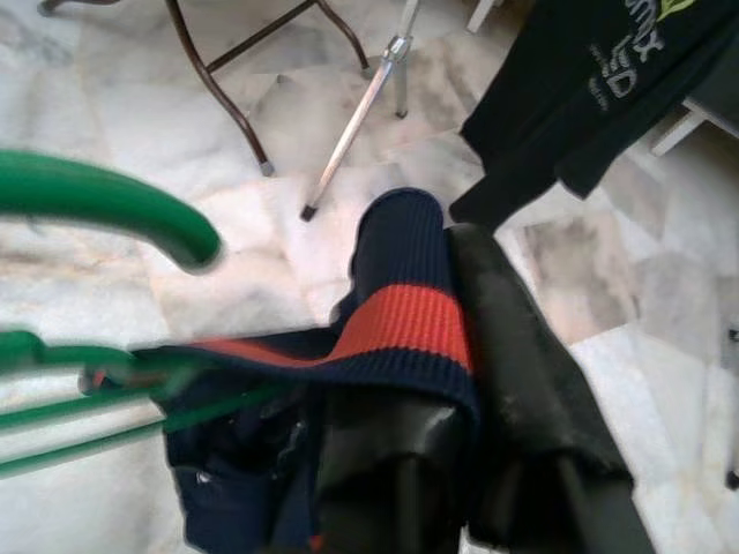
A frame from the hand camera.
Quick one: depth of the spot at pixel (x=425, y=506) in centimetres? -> 6.7 cm
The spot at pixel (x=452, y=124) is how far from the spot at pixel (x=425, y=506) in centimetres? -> 127.9 cm
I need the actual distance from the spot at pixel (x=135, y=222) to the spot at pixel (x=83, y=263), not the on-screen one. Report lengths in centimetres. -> 83.9 cm
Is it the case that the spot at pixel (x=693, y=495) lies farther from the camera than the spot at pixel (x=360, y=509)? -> Yes
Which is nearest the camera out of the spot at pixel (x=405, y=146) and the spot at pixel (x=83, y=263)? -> The spot at pixel (x=83, y=263)
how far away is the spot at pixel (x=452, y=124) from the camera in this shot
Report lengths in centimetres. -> 125.5 cm
